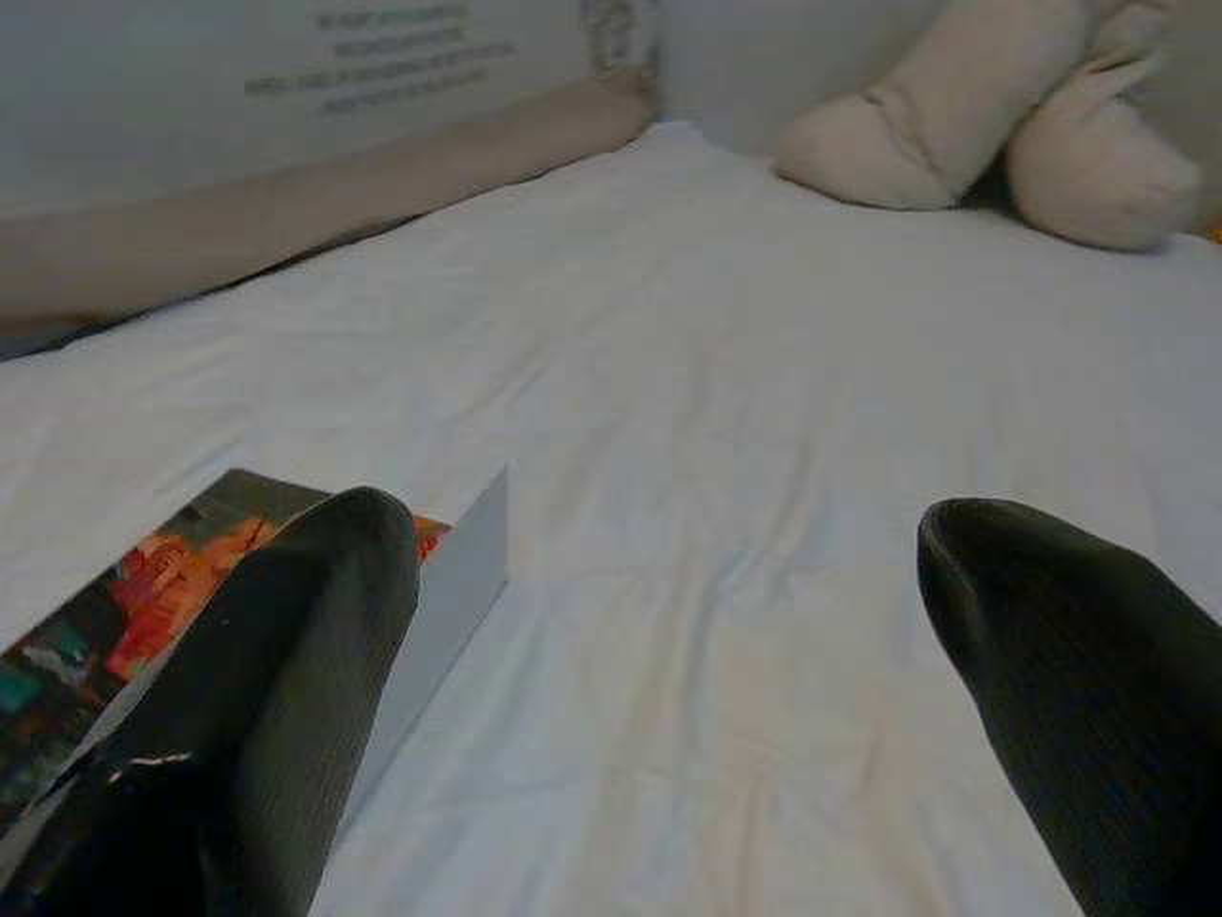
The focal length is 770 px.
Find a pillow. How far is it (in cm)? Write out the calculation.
Location: (905, 144)
Edge pixels: (913, 48), (994, 157)
Size in pixels = √((994 - 913)² + (157 - 48)²) = 136 px
Physical size ≈ 16.0 cm
Distance = focal length × physical size / size in pixels = 770 × 16.0 / 136 = 90.6 cm
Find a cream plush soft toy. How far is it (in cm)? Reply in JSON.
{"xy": [1028, 75], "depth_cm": 84.3}
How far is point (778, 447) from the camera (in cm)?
46.4
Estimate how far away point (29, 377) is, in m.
0.449
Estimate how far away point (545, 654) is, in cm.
31.8
